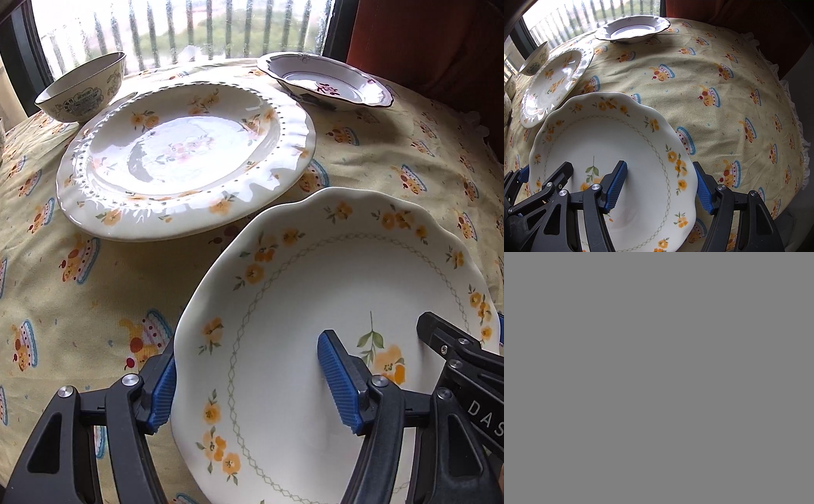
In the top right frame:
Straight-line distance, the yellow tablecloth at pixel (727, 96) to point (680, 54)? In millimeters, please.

113 millimeters.

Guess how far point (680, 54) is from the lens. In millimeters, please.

185 millimeters.

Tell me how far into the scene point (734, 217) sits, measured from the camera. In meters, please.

0.108 meters.

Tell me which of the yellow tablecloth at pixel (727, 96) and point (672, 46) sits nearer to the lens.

The yellow tablecloth at pixel (727, 96).

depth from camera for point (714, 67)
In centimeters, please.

17.7 centimeters.

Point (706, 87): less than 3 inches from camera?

No.

